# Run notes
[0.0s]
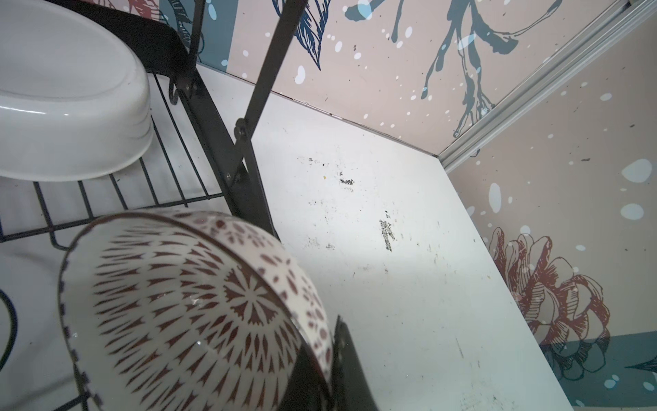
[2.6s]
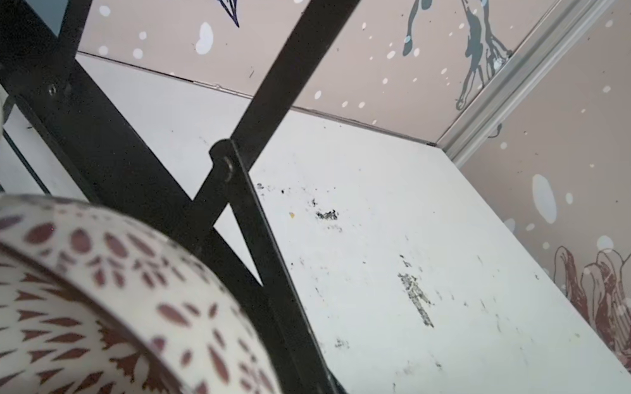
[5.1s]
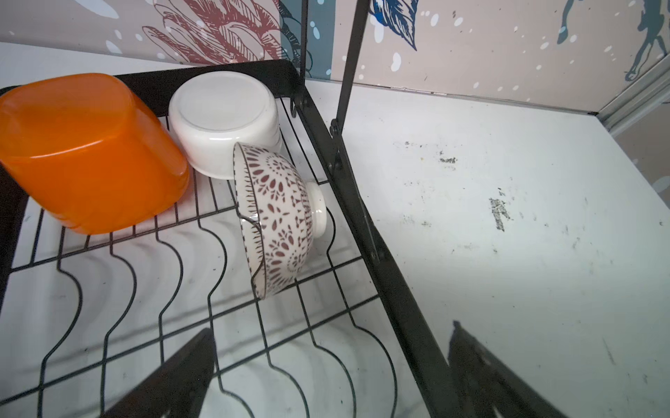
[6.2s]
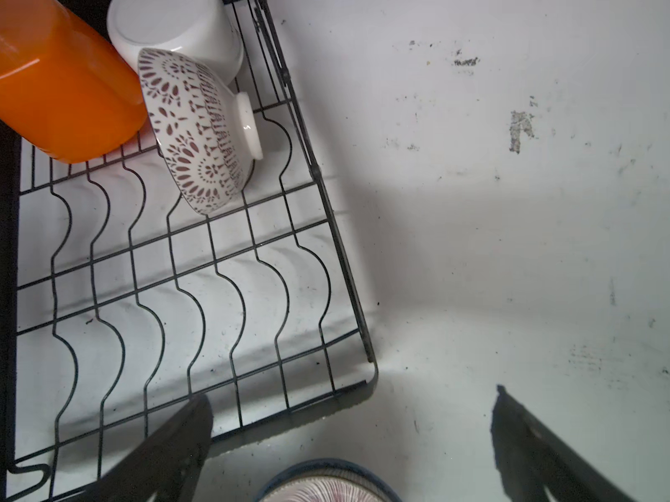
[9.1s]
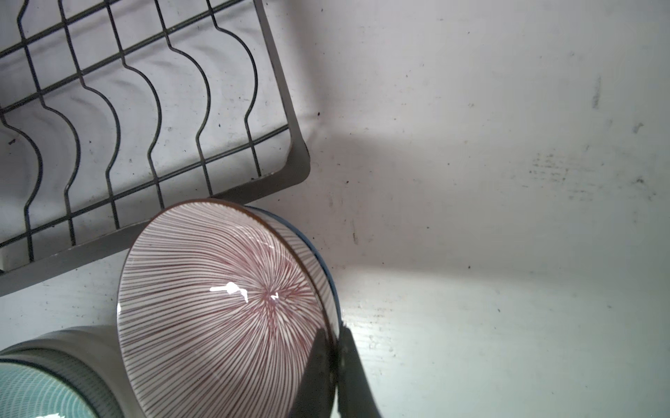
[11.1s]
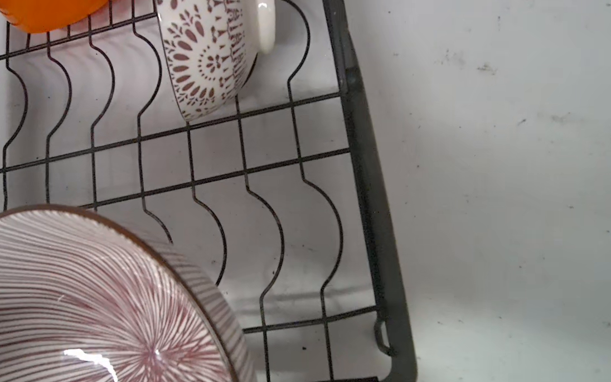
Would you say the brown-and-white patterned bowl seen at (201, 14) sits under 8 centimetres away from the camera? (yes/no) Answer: No.
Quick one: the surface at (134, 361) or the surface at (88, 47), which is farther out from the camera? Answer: The surface at (88, 47).
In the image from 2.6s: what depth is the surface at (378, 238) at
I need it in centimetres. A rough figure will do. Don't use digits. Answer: Thirty-eight centimetres.
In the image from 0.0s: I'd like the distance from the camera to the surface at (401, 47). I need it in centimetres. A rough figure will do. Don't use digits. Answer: Forty centimetres.
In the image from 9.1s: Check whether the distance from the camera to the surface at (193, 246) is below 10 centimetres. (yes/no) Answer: No.
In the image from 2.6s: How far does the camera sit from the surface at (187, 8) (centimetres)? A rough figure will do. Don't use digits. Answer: Thirty-seven centimetres.
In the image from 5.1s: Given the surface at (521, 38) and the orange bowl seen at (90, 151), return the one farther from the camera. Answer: The surface at (521, 38).
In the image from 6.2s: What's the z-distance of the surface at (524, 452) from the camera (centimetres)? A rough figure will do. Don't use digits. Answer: Seven centimetres.
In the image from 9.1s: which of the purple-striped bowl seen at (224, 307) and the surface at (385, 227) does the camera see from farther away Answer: The surface at (385, 227).
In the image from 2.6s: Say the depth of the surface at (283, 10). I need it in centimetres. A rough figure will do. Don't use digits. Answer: Forty-three centimetres.
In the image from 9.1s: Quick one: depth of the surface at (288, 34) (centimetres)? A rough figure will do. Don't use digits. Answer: Eighteen centimetres.
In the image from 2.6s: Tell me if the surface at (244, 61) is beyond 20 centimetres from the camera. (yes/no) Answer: Yes.
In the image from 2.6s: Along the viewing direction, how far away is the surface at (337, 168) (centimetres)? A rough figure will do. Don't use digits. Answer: Forty-two centimetres.
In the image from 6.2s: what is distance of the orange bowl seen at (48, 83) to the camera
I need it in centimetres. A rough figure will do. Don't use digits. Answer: Twenty-three centimetres.
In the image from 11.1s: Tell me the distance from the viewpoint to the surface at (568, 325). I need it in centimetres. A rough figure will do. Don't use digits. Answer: Twenty-three centimetres.
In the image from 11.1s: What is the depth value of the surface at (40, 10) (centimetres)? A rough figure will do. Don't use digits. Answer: Twenty-five centimetres.
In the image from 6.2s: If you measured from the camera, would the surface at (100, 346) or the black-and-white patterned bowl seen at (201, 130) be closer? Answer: The black-and-white patterned bowl seen at (201, 130).
